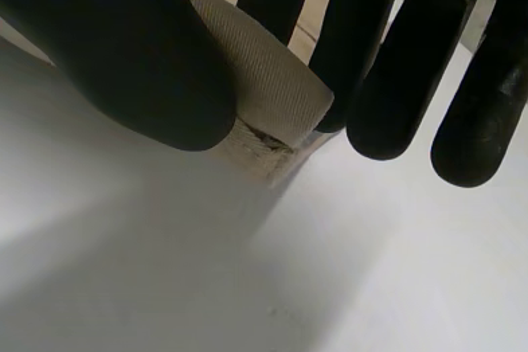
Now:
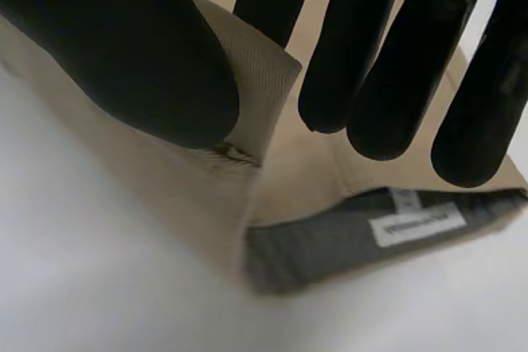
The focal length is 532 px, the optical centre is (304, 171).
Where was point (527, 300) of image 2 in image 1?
[440, 348]
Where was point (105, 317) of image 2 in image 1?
out of view
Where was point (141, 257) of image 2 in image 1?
out of view
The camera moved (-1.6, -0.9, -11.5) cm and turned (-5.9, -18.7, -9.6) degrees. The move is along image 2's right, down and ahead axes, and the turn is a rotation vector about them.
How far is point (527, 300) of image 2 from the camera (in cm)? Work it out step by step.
Same point in image 1: (440, 348)
Lens distortion: small
With the camera's turn undone = (440, 348) rotated by (5.9, 18.7, 9.6) degrees = (608, 347)
Disparity in x = 608 − 527 = 81 px
Pixels from centre = 608 − 304 = 304 px
Depth = (focal length × move right − pixels from centre × move ahead) / disparity = (532 × (-1.6) − 304 × (-11.5)) / 81 = (-851.2 − (-3496)) / 81 = 2644.8 / 81 = 32.7 cm
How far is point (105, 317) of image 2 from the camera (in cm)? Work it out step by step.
Same point in image 1: out of view, so can't triangulate
Depth by eye ≈ 22.8 cm
